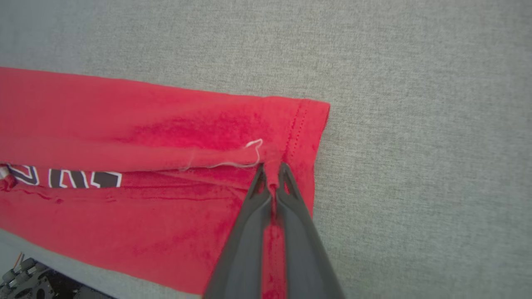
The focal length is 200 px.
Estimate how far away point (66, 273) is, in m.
0.16
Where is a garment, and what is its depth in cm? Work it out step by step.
Location: (165, 143)
Opposite edges: (143, 278), (164, 86)
Apparent span = √((164 - 143)² + (278 - 86)²) = 193 px
Actual span ≈ 14.1 cm
Depth = focal length · actual span / apparent span = 200 · 14.1 / 193 = 14.6 cm
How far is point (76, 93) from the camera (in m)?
0.17
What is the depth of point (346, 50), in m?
0.14
